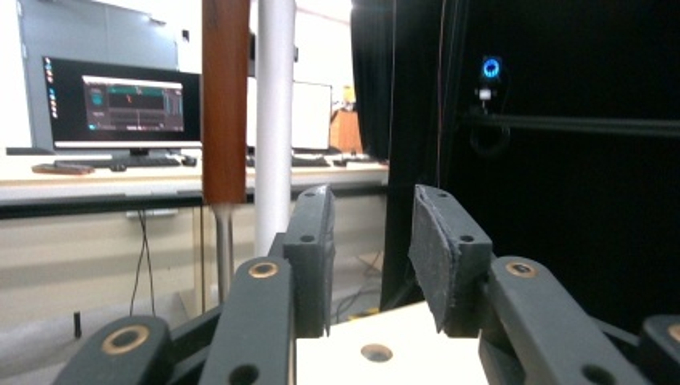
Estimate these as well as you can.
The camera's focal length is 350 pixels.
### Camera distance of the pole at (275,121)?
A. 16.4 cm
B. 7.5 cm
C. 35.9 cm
A. 16.4 cm

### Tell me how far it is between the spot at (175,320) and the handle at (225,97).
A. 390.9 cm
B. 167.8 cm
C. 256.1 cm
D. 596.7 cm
B. 167.8 cm

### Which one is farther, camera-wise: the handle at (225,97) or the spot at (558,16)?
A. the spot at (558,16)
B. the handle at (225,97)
A. the spot at (558,16)

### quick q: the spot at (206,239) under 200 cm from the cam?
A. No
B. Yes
B. Yes

